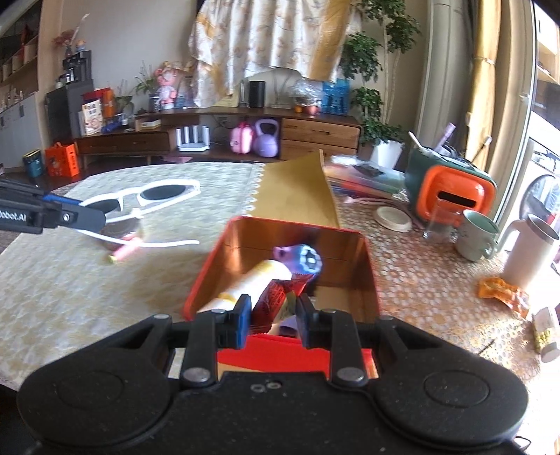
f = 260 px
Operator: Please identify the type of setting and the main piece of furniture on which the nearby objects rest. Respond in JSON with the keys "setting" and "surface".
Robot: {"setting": "indoor room", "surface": "table"}
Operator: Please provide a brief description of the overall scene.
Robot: The photo shows an indoor room in which a black gripper is positioned over a cluttered table. A red-sided box holding several items stands near the centre, with mugs and other household objects to the right. Behind the table are a wooden desk, a leafy green plant and curtains.
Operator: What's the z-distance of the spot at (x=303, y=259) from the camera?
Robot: The camera is 300 mm from the spot at (x=303, y=259).
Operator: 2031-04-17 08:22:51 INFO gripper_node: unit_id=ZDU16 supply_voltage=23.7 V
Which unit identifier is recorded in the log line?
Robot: The recorded unit identifier is ZDU16.
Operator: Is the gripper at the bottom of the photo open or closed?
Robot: The gripper appears to be open, with a gap between its two black fingers.
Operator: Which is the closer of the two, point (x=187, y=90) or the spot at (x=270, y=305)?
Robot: Looks like the spot at (x=270, y=305).
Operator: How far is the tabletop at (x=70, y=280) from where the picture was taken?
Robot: The camera is 305 mm from the tabletop at (x=70, y=280).
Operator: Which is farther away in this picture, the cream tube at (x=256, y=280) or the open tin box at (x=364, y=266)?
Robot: The open tin box is the more distant one.
